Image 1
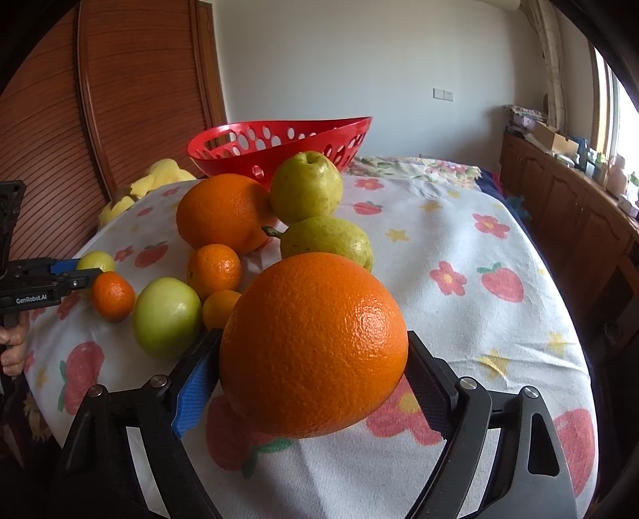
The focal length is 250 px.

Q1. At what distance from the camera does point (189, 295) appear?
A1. 14.3 centimetres

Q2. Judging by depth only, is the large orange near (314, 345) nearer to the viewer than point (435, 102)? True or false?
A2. true

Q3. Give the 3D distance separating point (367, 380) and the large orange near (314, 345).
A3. 2.2 centimetres

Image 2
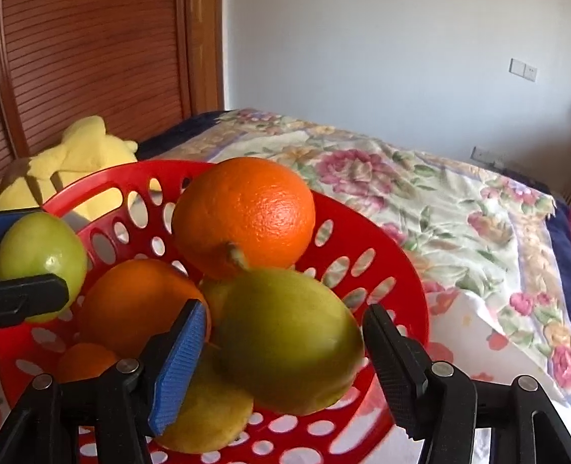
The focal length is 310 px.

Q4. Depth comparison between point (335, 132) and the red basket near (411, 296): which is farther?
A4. point (335, 132)

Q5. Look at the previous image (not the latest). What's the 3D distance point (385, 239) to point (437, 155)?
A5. 203.1 centimetres

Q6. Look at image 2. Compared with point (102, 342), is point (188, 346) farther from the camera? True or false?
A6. false

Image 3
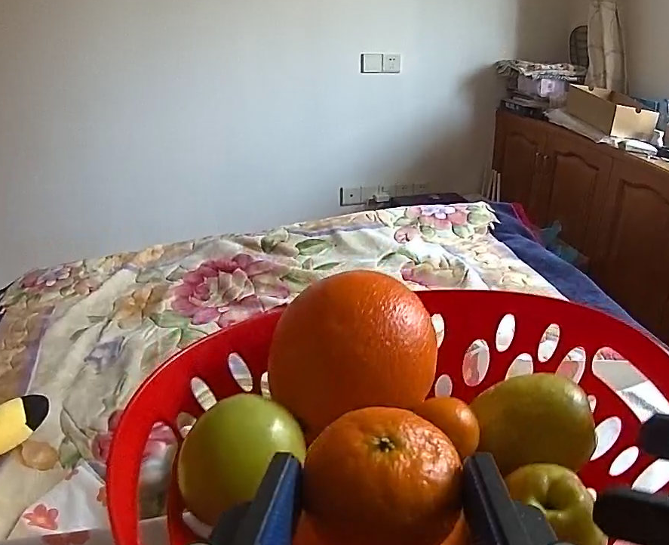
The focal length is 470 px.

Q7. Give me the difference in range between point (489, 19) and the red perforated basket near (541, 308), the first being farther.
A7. 157.7 centimetres

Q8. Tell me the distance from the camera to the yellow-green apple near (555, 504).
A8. 13.5 centimetres

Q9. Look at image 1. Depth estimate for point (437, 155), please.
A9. 176.2 centimetres

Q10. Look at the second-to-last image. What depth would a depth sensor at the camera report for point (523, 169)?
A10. 149.0 centimetres

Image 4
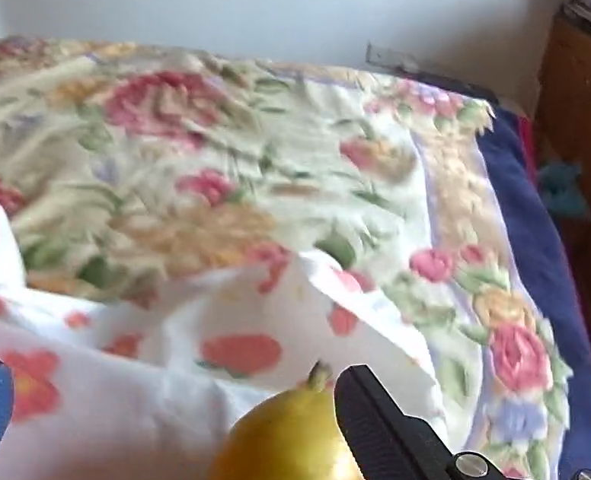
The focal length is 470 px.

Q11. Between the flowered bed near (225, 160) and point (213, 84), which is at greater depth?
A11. point (213, 84)

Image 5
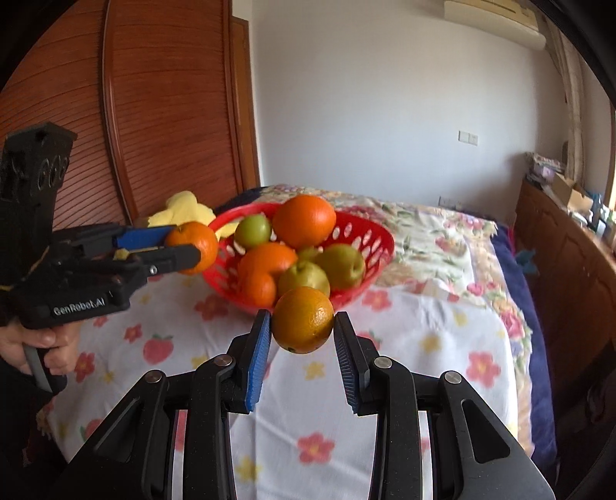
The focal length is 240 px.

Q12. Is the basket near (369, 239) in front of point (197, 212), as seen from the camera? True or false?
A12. true

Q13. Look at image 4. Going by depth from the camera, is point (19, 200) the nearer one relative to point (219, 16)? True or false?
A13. true

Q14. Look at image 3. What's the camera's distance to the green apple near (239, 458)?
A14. 15.5 centimetres

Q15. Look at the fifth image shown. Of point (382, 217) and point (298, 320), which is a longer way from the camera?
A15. point (382, 217)

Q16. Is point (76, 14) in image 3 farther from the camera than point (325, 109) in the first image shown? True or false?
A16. false

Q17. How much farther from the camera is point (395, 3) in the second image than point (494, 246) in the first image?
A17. 108.4 centimetres

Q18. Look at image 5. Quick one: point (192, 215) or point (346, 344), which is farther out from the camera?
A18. point (192, 215)

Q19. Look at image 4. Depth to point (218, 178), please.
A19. 77.4 centimetres

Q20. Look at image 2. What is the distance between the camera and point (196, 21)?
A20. 157.4 centimetres

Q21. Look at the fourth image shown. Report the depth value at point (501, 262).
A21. 73.5 centimetres

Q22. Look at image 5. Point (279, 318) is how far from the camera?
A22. 11.4 centimetres

